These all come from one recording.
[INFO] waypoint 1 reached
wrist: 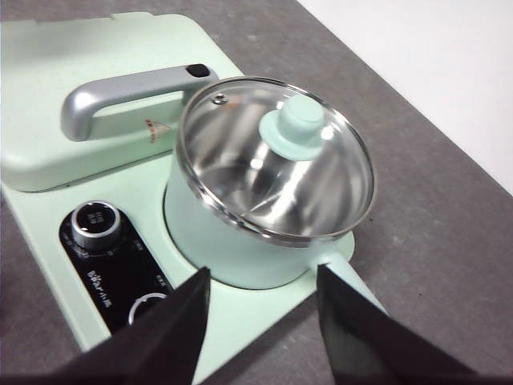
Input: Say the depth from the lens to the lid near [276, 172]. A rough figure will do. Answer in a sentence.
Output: The depth at the lid near [276, 172] is 0.28 m.
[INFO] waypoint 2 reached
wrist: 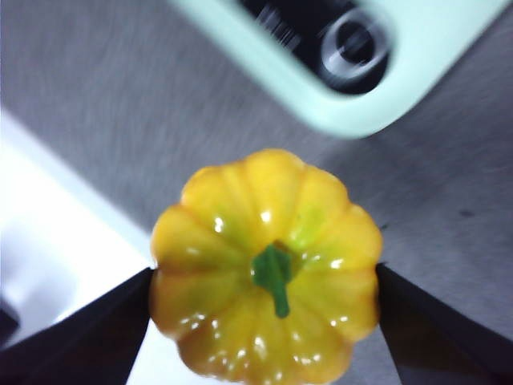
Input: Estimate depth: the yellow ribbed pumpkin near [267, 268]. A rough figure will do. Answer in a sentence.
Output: The estimated depth of the yellow ribbed pumpkin near [267, 268] from the camera is 0.10 m.
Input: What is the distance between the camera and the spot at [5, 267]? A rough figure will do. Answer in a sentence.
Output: From the viewpoint of this photo, the spot at [5, 267] is 0.30 m away.
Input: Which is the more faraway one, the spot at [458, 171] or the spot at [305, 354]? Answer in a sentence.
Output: Between the spot at [458, 171] and the spot at [305, 354], the greater distance from the camera belongs to the spot at [458, 171].
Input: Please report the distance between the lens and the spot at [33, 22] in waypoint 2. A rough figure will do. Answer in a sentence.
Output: The spot at [33, 22] in waypoint 2 lies at roughly 0.29 m from the camera.
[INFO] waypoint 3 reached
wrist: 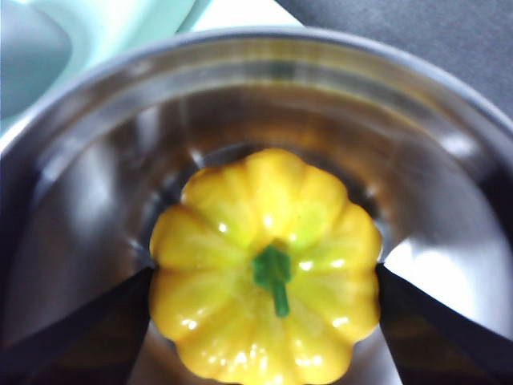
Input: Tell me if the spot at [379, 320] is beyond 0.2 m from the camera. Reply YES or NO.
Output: NO
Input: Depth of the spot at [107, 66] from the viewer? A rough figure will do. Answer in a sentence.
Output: The depth at the spot at [107, 66] is 0.08 m.
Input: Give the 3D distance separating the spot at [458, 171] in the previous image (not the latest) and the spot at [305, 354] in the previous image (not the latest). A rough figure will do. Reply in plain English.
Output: Straight-line distance, the spot at [458, 171] in the previous image (not the latest) to the spot at [305, 354] in the previous image (not the latest): 0.24 m.
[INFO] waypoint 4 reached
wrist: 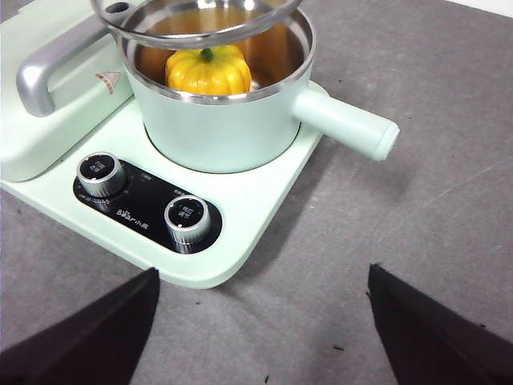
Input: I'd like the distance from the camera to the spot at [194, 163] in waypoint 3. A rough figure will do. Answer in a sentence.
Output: Measured from the camera, the spot at [194, 163] in waypoint 3 is 0.13 m away.
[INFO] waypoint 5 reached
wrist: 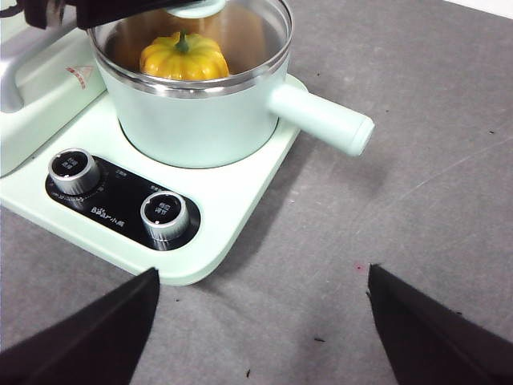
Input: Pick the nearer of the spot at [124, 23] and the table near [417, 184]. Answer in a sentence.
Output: In the comparison between the spot at [124, 23] and the table near [417, 184], the closer to the camera is the spot at [124, 23].
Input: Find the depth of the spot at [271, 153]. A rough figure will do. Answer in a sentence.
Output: The distance between the lens and the spot at [271, 153] is 0.33 m.
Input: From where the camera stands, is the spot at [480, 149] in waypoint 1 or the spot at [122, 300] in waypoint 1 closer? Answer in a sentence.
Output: Comparing the spot at [480, 149] in waypoint 1 and the spot at [122, 300] in waypoint 1, the smaller distance from the camera belongs to the spot at [122, 300] in waypoint 1.
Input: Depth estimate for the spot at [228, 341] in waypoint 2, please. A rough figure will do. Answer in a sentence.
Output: The spot at [228, 341] in waypoint 2 is at a depth of 0.10 m.
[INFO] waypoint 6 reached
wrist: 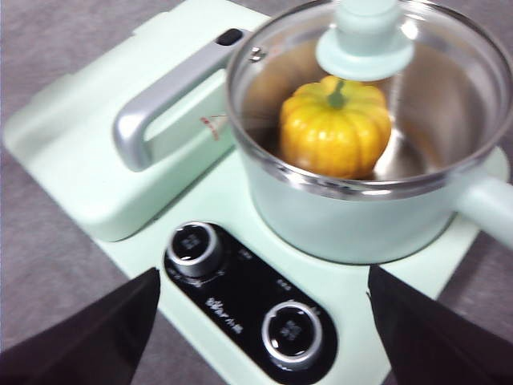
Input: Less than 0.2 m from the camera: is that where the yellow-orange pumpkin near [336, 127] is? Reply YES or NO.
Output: NO
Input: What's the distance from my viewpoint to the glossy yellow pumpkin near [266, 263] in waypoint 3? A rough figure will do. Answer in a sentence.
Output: The glossy yellow pumpkin near [266, 263] in waypoint 3 is at a depth of 0.10 m.
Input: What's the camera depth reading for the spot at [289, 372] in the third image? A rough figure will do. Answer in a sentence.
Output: The spot at [289, 372] in the third image appears at a camera distance of 0.09 m.
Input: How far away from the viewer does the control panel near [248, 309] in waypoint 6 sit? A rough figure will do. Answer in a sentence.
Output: Seen from the camera, the control panel near [248, 309] in waypoint 6 lies at a depth of 0.23 m.
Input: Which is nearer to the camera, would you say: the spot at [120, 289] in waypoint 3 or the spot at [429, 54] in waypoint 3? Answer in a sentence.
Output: In the comparison between the spot at [120, 289] in waypoint 3 and the spot at [429, 54] in waypoint 3, the closer to the camera is the spot at [120, 289] in waypoint 3.
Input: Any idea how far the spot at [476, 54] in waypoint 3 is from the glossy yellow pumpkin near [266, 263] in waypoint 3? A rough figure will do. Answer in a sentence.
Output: Going straight from the spot at [476, 54] in waypoint 3 to the glossy yellow pumpkin near [266, 263] in waypoint 3 covers 0.18 m.
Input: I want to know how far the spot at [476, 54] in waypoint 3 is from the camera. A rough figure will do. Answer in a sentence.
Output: The image puts the spot at [476, 54] in waypoint 3 at a depth of 0.20 m.
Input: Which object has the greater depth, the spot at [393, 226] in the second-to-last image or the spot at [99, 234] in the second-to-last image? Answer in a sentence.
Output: Of the spot at [393, 226] in the second-to-last image and the spot at [99, 234] in the second-to-last image, the one sitting further away is the spot at [393, 226] in the second-to-last image.
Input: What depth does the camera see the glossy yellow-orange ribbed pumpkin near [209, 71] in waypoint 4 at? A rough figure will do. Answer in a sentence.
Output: Measured from the camera, the glossy yellow-orange ribbed pumpkin near [209, 71] in waypoint 4 is 0.32 m away.
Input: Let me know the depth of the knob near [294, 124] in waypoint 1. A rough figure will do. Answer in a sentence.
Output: The knob near [294, 124] in waypoint 1 has a depth from the camera of 0.24 m.
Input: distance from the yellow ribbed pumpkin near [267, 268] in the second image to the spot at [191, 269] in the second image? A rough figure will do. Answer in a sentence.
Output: The real-world distance between the yellow ribbed pumpkin near [267, 268] in the second image and the spot at [191, 269] in the second image is approximately 0.02 m.
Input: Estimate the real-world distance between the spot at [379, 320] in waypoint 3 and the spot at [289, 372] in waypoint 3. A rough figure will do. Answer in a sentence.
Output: A straight line from the spot at [379, 320] in waypoint 3 to the spot at [289, 372] in waypoint 3 would be 0.03 m long.
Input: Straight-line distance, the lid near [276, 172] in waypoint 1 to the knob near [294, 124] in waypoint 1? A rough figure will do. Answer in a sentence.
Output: The straight-line distance between the lid near [276, 172] in waypoint 1 and the knob near [294, 124] in waypoint 1 is 0.05 m.
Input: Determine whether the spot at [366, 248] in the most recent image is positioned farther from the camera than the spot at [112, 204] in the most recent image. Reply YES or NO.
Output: NO
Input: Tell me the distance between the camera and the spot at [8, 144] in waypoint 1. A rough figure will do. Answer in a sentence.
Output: The spot at [8, 144] in waypoint 1 sits 0.27 m from the camera.
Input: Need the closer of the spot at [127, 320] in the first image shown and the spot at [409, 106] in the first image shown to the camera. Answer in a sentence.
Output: Depth-wise, of the spot at [127, 320] in the first image shown and the spot at [409, 106] in the first image shown, the nearer is the spot at [127, 320] in the first image shown.
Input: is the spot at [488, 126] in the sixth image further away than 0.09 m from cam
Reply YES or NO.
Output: YES
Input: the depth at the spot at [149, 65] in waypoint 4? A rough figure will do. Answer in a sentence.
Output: The spot at [149, 65] in waypoint 4 appears at a camera distance of 0.32 m.
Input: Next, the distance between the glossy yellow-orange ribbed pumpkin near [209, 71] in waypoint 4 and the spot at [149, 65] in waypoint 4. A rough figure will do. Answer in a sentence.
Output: The distance of the glossy yellow-orange ribbed pumpkin near [209, 71] in waypoint 4 from the spot at [149, 65] in waypoint 4 is about 0.05 m.
